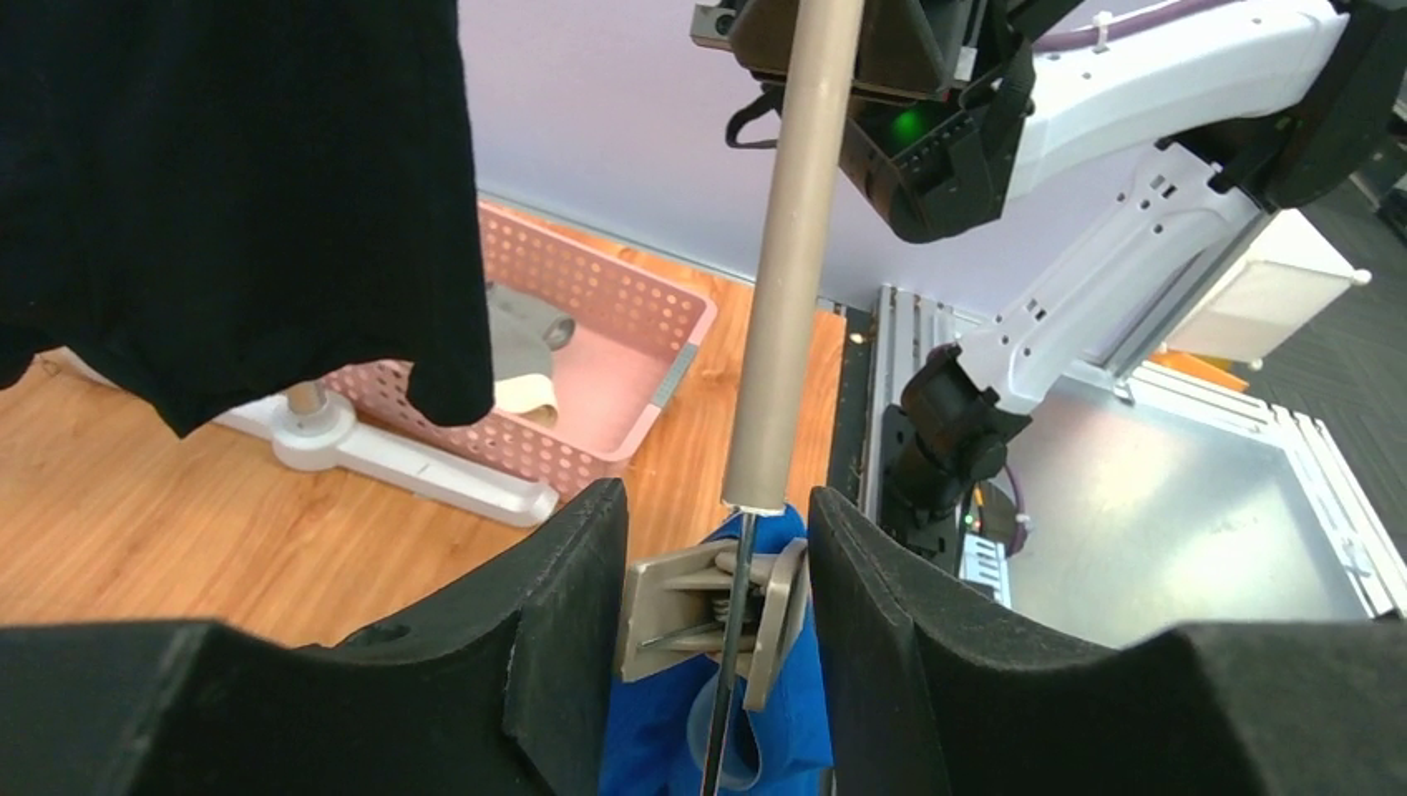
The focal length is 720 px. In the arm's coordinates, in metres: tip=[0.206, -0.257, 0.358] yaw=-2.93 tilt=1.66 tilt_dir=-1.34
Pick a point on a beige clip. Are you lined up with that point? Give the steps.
Beige clip: at (676, 581)
Where the gripper would land if lowered vertically: (712, 494)
Offset right in the image ≈ -0.007 m
Offset up in the image ≈ -0.021 m
Image right, in the arm's axes = (cos(yaw), sin(yaw)) = (cos(-2.93), sin(-2.93)) = (-0.978, -0.210)
Image up, in the arm's axes = (-sin(yaw), cos(yaw)) = (0.210, -0.978)
Move = offset right × image right + offset up × image up = -0.007 × (-0.978, -0.210) + (-0.021) × (0.210, -0.978) = (0.002, 0.022) m
Target = tip + move = (0.206, -0.257) + (0.002, 0.022) = (0.208, -0.235) m
Length of the move = √(0.002² + 0.022²) = 0.022 m
Lined up (within 0.02 m)? 0.022 ≥ 0.02, so no
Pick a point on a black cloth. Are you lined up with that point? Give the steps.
Black cloth: at (241, 214)
Where the gripper would land if lowered vertically: (712, 494)
Offset right in the image ≈ -0.156 m
Offset up in the image ≈ 0.115 m
Image right, in the arm's axes = (cos(yaw), sin(yaw)) = (cos(-2.93), sin(-2.93)) = (-0.978, -0.210)
Image up, in the arm's axes = (-sin(yaw), cos(yaw)) = (0.210, -0.978)
Move = offset right × image right + offset up × image up = -0.156 × (-0.978, -0.210) + 0.115 × (0.210, -0.978) = (0.177, -0.080) m
Target = tip + move = (0.206, -0.257) + (0.177, -0.080) = (0.383, -0.337) m
Length of the move = √(0.177² + (-0.080)²) = 0.194 m
Lined up (within 0.02 m)? 0.194 ≥ 0.02, so no
